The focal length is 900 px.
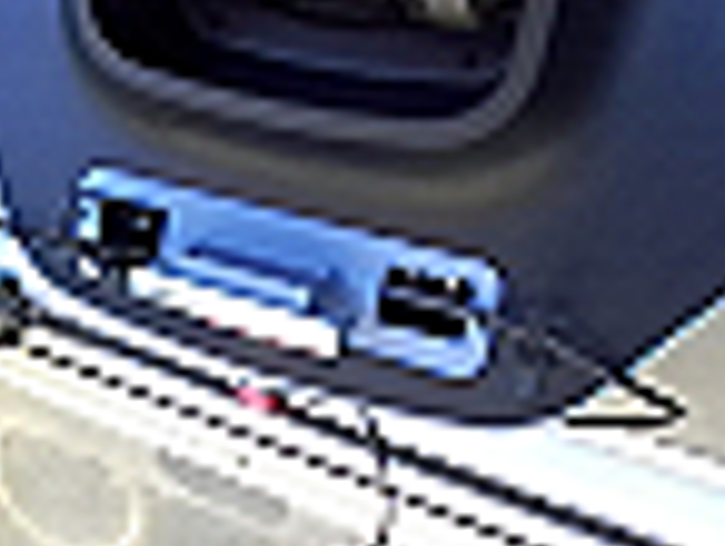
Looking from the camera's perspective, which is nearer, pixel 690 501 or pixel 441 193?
pixel 441 193

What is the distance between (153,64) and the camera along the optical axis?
44.8 centimetres

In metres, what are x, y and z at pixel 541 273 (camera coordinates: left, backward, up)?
(-0.078, -0.413, -0.001)

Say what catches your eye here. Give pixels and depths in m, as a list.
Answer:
- socket panel (243, 292): 0.445 m

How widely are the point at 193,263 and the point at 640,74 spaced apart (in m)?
0.227

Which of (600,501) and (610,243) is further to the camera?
(600,501)

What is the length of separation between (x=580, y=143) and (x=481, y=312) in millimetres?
85

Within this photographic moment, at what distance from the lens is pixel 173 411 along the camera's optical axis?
0.918m

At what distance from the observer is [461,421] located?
0.447m

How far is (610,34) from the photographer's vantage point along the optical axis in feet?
1.264

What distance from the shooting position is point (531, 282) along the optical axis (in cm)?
41.5

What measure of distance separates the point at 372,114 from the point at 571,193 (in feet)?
0.306

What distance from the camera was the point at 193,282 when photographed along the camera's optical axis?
17.94 inches

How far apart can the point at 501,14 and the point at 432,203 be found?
0.277ft

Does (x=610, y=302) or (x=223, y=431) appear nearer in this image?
(x=610, y=302)

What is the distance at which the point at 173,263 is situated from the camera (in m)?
0.471

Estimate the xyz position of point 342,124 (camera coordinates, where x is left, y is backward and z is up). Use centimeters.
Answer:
(1.0, -41.7, 6.7)

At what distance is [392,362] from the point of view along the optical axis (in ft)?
1.460
